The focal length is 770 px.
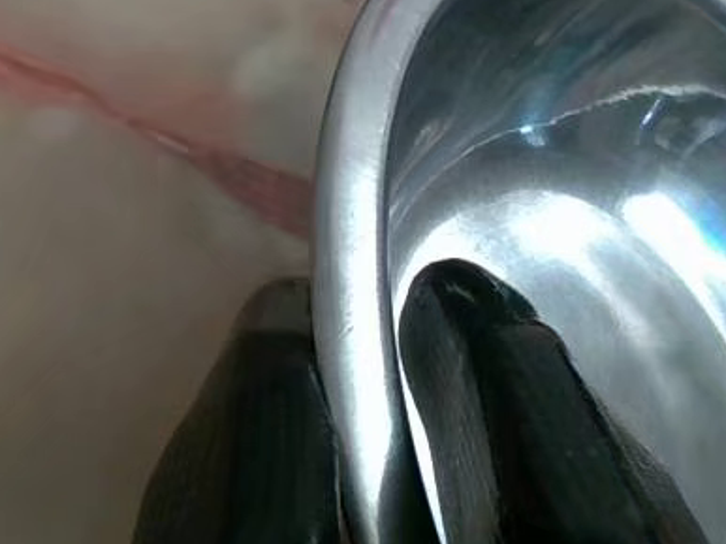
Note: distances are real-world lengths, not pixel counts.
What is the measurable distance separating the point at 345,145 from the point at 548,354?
30 millimetres

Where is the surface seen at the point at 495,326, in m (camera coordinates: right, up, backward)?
(0.013, -0.006, -0.079)

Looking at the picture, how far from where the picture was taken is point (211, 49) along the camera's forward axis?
172mm

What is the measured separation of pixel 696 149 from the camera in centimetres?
16.8

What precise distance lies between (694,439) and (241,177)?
0.11 meters

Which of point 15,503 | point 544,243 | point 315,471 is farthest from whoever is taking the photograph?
point 544,243

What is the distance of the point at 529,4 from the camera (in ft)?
0.42

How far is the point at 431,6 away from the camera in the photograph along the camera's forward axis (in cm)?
9.8

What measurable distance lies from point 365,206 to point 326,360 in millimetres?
17

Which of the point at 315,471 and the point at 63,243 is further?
the point at 63,243

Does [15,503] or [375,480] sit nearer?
[375,480]

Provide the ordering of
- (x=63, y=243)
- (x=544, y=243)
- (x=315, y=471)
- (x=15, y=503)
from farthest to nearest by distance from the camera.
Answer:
(x=544, y=243) → (x=63, y=243) → (x=15, y=503) → (x=315, y=471)

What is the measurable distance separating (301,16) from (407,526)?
15.3 cm

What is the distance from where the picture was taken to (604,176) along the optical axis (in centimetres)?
16.8

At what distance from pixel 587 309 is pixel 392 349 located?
10.1 cm

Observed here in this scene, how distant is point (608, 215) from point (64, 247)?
11.3cm

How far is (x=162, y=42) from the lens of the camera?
0.547 feet

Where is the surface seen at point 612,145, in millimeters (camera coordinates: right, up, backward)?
(52, 26, -165)

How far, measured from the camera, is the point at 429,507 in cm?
7.0

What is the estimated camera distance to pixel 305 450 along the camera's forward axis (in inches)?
2.44

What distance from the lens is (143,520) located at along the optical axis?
6.5 cm

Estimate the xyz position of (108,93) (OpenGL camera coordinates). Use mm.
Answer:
(-52, 36, -153)
